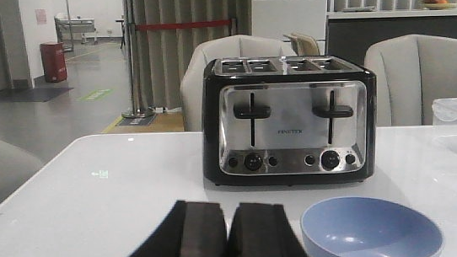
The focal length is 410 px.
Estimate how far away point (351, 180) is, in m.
0.61
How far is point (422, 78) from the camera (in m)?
1.37
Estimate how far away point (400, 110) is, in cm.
134.0
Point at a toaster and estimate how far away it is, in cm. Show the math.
Location: (290, 120)
Edge pixels: (203, 121), (374, 119)
Size in pixels = sqrt((374 - 203)^2 + (121 - 119)^2) = 171 px
Real size ≈ 24.6 cm
Depth = focal length * real size / size in pixels = 410 * 24.6 / 171 = 59.0 cm
